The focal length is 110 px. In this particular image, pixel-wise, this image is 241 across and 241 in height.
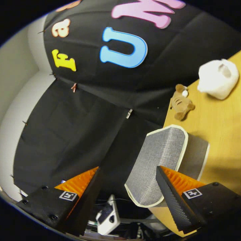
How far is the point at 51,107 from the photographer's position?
1.133m

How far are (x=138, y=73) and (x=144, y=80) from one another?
94 mm

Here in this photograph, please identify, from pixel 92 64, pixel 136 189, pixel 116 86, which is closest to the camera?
pixel 136 189

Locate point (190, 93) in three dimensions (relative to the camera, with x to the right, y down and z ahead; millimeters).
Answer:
(407, -190, 539)

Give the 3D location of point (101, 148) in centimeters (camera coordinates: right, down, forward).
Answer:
(-19.2, 31.2, 101.2)

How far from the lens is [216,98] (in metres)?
0.312

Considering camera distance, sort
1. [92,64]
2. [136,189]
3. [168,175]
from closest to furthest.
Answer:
[168,175], [136,189], [92,64]

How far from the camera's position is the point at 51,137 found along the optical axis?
101.1 centimetres

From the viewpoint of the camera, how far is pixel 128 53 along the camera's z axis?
1.872ft

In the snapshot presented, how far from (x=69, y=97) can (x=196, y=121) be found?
1270 millimetres

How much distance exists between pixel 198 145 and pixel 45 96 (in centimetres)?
159.3

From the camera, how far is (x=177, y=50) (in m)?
0.406

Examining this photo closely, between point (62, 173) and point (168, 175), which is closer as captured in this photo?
point (168, 175)

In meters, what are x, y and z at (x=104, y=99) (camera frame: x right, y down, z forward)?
(-0.182, -0.261, 1.188)

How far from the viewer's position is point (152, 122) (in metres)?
1.097

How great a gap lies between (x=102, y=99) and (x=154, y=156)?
1027mm

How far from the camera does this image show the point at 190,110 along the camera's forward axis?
0.461 meters

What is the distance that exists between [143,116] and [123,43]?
2.665 feet

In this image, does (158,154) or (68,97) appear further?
(68,97)

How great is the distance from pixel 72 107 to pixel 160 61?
3.324ft

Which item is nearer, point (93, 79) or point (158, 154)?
point (158, 154)

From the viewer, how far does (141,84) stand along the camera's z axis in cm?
83.2

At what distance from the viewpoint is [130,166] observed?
37.76 inches
